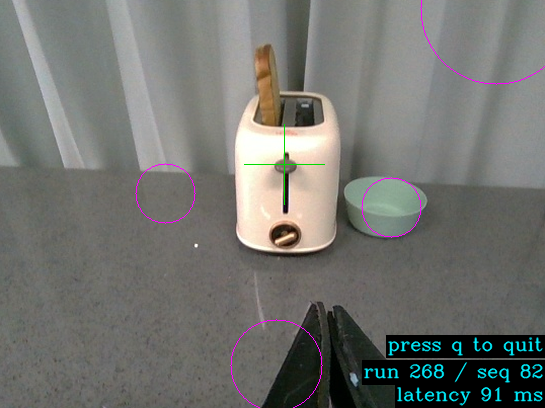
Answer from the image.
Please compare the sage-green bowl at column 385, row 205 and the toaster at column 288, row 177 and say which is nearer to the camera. The toaster.
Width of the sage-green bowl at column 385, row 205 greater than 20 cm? No.
